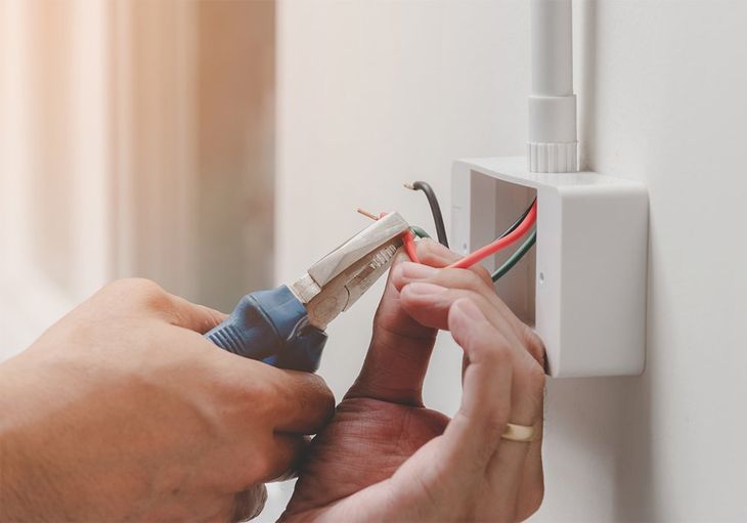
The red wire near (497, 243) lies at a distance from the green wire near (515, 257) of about 0.9 in.
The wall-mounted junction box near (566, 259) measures 3.0 in across.
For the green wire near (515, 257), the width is 0.2 in.
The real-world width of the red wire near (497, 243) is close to 0.2 in.
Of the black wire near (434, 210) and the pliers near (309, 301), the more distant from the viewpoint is the black wire.
